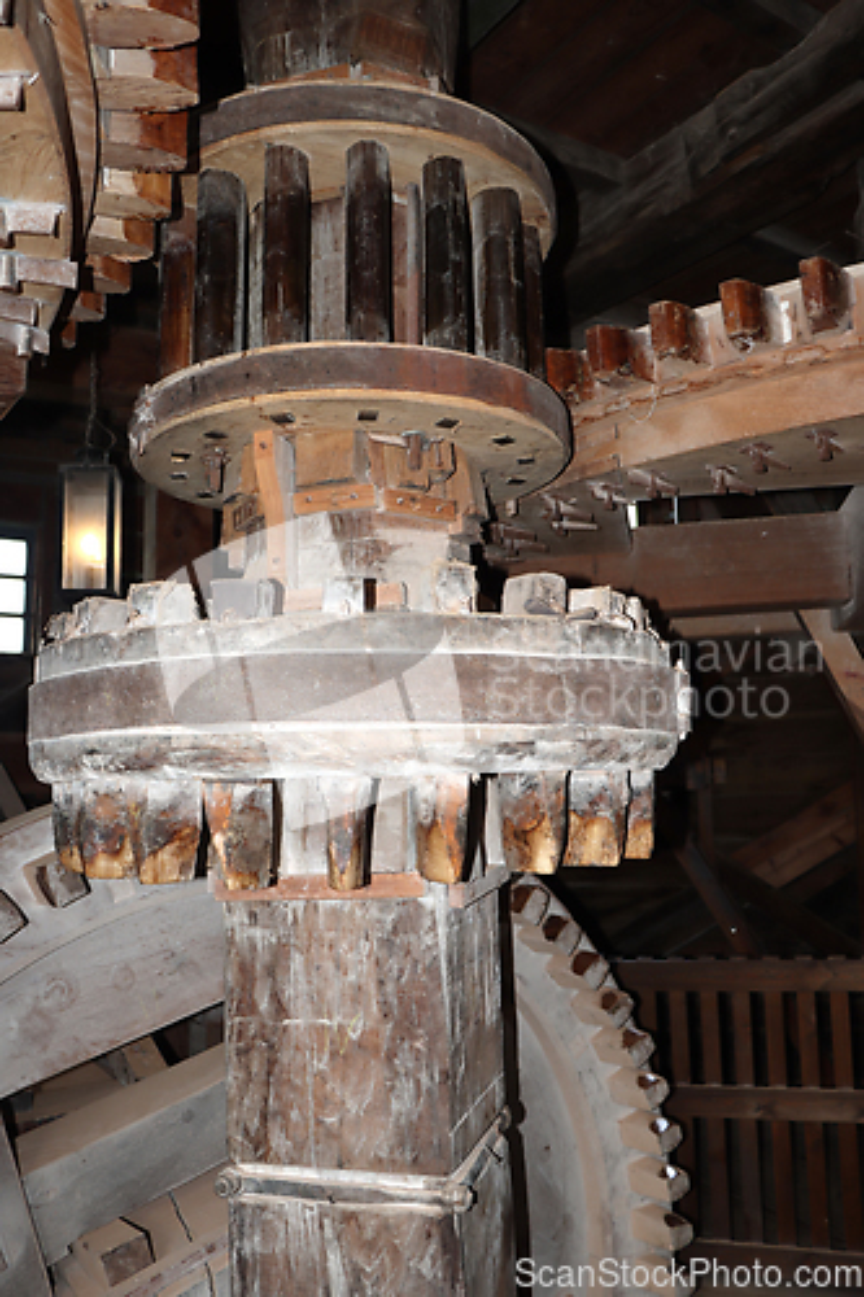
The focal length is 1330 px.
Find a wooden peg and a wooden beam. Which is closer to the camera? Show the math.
Wooden peg: at (348, 831), depth ≈ 203.9 cm
Wooden beam: at (722, 564), depth ≈ 371.8 cm
Compare the depths: 203.9 < 371.8
Answer: wooden peg
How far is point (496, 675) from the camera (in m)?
1.984
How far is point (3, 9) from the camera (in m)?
1.708
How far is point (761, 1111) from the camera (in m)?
4.722
